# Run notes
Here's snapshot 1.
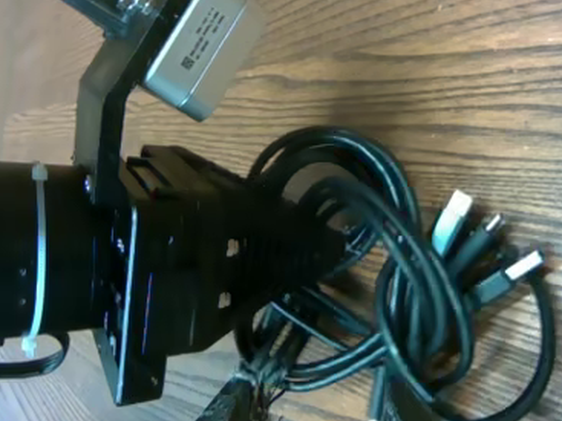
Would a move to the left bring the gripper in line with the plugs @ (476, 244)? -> Nope.
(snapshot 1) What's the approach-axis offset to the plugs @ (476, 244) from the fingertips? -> Close to 3.5 inches.
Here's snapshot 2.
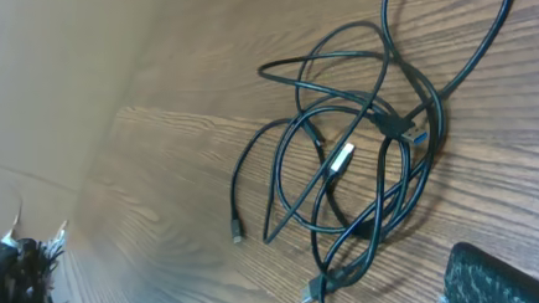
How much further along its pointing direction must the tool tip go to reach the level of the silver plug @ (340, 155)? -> 9.3 inches ahead.
